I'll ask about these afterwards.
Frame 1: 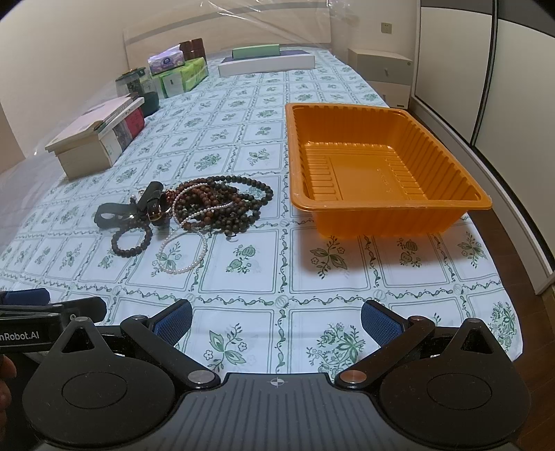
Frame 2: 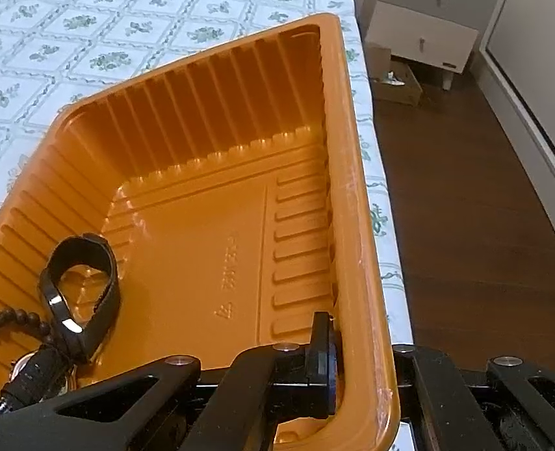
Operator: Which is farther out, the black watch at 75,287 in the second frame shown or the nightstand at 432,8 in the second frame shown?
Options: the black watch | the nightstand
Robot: the nightstand
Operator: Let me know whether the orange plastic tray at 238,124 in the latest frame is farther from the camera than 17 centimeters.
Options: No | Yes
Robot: Yes
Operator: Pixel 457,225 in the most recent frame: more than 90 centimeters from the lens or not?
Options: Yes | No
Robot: Yes
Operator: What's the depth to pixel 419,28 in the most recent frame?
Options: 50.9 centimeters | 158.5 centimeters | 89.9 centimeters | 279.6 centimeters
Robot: 158.5 centimeters
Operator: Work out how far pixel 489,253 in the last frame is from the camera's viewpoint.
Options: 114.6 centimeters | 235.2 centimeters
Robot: 114.6 centimeters
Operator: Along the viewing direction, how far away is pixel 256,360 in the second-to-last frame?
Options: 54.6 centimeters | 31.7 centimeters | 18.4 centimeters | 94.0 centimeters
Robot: 18.4 centimeters
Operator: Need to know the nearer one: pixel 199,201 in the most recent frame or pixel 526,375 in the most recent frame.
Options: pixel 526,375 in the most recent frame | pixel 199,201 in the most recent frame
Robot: pixel 526,375 in the most recent frame
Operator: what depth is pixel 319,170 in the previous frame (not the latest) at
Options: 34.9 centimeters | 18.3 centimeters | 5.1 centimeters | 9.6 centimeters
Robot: 34.9 centimeters
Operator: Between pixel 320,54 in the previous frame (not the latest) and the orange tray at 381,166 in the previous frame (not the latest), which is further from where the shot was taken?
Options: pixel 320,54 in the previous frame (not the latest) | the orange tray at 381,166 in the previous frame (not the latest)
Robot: pixel 320,54 in the previous frame (not the latest)
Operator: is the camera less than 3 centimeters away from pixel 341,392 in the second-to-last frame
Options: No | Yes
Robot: No
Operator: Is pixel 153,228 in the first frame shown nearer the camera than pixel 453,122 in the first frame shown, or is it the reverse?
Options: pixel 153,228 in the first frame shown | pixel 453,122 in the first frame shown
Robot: pixel 153,228 in the first frame shown
